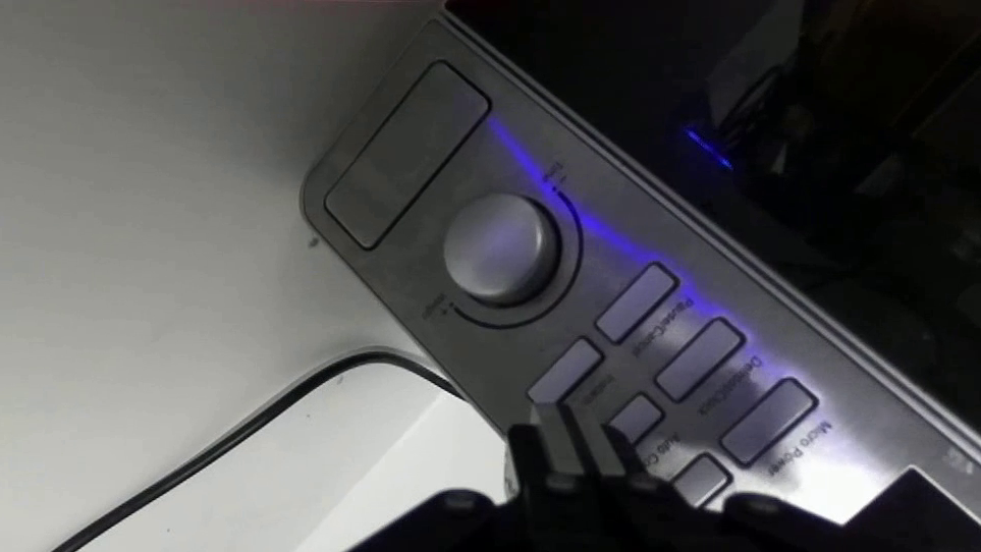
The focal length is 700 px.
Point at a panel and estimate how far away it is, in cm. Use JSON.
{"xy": [486, 350], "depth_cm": 20.3}
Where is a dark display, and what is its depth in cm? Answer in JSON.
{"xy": [925, 536], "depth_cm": 15.6}
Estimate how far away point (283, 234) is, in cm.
26.9
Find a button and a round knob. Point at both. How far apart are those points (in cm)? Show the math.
Button: pixel (565, 369), depth ≈ 19.2 cm
Round knob: pixel (499, 250), depth ≈ 19.4 cm
Gap in the image plane ≈ 3.8 cm
Depth gap = 19.4 - 19.2 = 0.2 cm
Distance = sqrt(gap in the image plane^2 + depth gap^2) = sqrt(3.8^2 + 0.2^2) = 3.8 cm
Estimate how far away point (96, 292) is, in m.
0.229
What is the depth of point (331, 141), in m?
0.249
